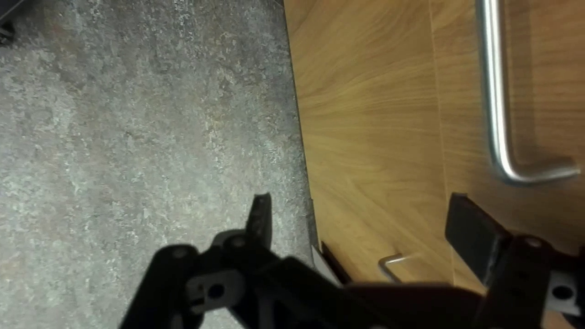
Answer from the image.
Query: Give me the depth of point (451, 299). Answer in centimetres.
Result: About 9 cm
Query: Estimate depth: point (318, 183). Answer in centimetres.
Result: About 74 cm
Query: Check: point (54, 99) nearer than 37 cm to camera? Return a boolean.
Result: False
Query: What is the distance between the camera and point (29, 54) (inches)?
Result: About 30 in
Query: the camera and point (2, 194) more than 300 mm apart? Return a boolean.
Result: True
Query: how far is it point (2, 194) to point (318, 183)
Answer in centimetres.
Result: About 74 cm
